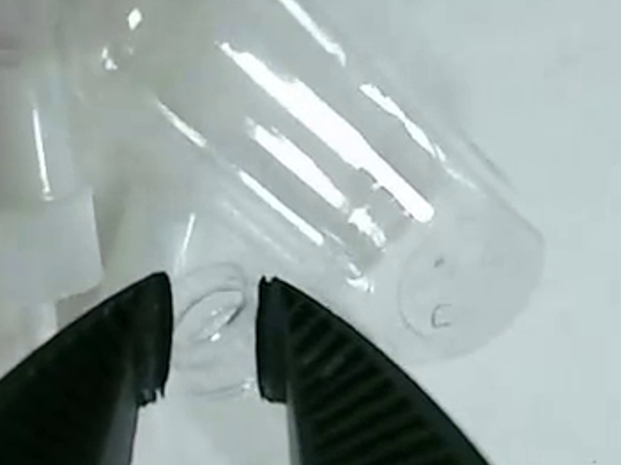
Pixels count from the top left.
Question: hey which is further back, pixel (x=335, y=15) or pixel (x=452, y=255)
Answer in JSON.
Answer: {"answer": "pixel (x=452, y=255)"}

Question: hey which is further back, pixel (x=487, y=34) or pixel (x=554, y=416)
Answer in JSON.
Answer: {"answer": "pixel (x=554, y=416)"}

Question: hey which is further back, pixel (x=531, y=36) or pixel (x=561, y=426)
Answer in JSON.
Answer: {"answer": "pixel (x=561, y=426)"}

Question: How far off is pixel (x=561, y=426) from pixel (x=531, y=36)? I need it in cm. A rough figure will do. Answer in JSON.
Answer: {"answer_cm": 11}

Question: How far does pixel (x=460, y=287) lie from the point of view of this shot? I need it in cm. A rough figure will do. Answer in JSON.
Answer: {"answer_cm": 21}

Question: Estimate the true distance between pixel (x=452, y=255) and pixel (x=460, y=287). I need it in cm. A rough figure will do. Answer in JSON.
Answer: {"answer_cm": 1}

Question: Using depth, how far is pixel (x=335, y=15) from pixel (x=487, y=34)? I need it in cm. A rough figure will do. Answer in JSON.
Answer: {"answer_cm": 4}

